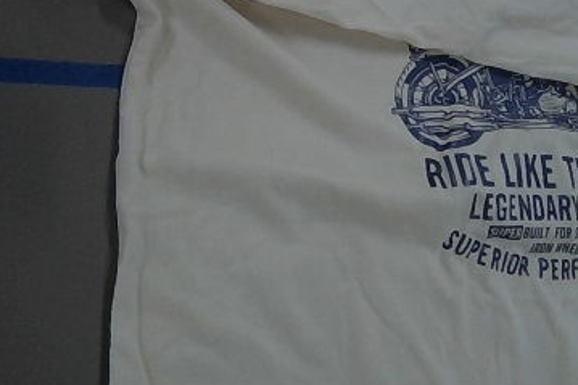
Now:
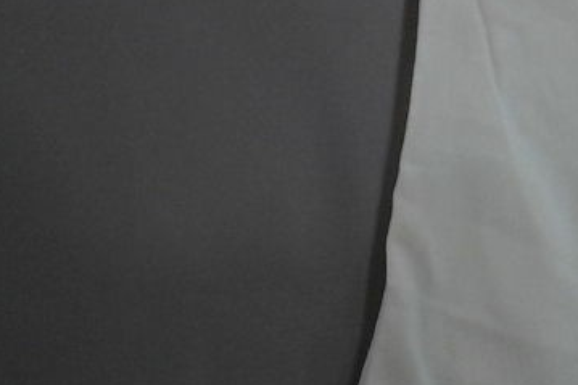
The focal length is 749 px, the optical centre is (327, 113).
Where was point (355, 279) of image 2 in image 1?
out of view
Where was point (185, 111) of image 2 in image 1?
out of view
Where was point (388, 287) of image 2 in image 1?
out of view
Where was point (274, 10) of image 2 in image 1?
out of view
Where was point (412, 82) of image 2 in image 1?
out of view
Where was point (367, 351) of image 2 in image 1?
out of view
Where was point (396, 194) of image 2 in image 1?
out of view
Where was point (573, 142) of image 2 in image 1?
out of view
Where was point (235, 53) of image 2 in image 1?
out of view
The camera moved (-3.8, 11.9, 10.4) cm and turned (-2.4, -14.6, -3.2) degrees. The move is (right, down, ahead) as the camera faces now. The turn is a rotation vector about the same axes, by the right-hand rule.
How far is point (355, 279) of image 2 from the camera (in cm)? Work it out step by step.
In image 1: out of view, so can't triangulate
Depth ~ 18.3 cm
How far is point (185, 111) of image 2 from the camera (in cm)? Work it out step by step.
In image 1: out of view, so can't triangulate
Depth ~ 18.5 cm
